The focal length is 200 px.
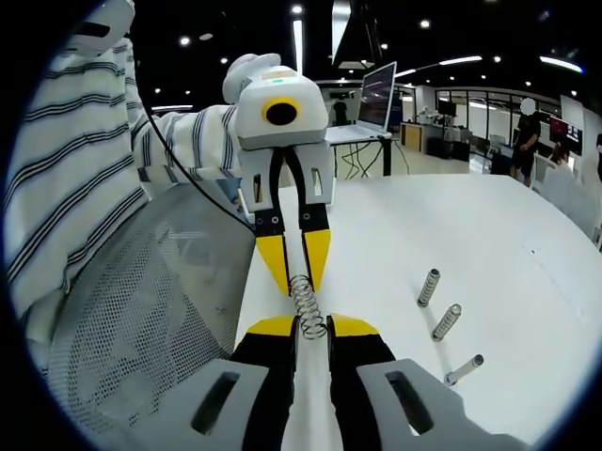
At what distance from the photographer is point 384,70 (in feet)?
1.478

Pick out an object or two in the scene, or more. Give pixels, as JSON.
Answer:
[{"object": "bare pin", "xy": [466, 369]}]

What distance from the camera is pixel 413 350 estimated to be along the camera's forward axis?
16.7 cm

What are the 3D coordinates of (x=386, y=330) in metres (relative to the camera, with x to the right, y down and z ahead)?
(0.089, 0.116, 0.197)

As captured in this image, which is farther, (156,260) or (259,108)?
(156,260)

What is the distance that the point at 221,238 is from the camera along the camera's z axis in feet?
1.063

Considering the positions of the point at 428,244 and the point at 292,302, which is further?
the point at 428,244

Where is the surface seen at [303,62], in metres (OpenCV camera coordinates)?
(-0.143, -4.264, 3.742)

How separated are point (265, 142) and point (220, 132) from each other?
0.120 m

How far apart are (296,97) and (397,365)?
6.14 inches

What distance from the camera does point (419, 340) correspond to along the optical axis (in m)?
0.175

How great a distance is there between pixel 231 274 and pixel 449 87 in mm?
6874

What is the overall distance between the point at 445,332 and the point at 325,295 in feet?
0.527

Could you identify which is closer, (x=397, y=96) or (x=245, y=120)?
(x=245, y=120)

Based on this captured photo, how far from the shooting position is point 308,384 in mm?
155

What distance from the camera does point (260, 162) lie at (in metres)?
0.163

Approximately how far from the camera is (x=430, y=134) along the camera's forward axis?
3.721m

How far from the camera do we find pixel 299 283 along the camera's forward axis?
0.147 m
